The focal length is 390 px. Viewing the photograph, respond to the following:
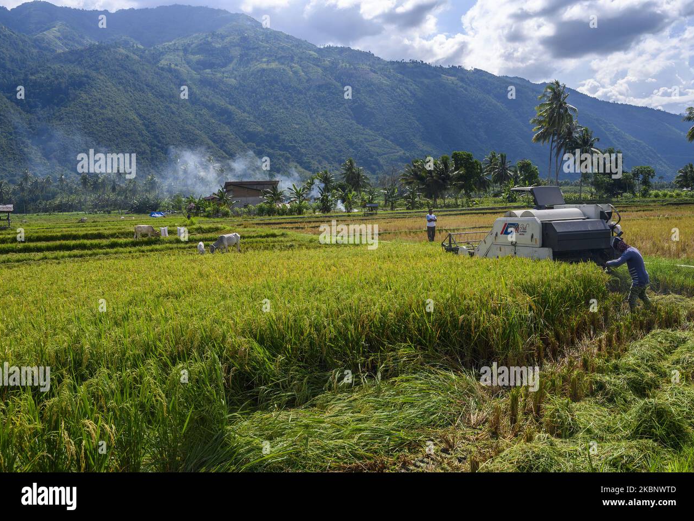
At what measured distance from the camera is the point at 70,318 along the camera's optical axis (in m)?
5.41

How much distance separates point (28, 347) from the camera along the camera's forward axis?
13.6 feet

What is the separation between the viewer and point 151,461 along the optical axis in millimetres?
3048

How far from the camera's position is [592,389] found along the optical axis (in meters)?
4.44

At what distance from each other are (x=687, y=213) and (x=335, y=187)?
56905mm

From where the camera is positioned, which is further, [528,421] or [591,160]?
[591,160]

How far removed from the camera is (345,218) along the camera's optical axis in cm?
3844

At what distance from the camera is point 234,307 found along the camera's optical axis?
5.51 meters

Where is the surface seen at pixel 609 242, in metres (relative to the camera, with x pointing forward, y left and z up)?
(8.55, -5.82, 0.41)

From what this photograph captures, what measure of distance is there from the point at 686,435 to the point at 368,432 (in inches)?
112

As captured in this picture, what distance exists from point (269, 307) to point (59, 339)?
2.37 metres

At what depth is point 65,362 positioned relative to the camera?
4103 millimetres

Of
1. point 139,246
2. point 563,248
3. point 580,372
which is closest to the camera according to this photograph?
point 580,372

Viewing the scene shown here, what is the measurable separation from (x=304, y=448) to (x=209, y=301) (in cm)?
344

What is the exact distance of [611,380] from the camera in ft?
14.6

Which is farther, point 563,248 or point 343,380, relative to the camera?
point 563,248

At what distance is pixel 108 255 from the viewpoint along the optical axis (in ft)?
56.8

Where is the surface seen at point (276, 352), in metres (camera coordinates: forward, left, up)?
(4.62, 0.84, -1.10)

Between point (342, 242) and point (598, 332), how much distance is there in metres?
13.9

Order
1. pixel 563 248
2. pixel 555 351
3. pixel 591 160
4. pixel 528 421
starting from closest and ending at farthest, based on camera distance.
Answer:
1. pixel 528 421
2. pixel 555 351
3. pixel 563 248
4. pixel 591 160

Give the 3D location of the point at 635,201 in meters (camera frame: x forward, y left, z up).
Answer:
(46.72, -34.90, 7.17)

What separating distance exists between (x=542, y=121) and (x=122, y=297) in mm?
54720

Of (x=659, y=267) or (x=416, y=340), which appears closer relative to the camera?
(x=416, y=340)
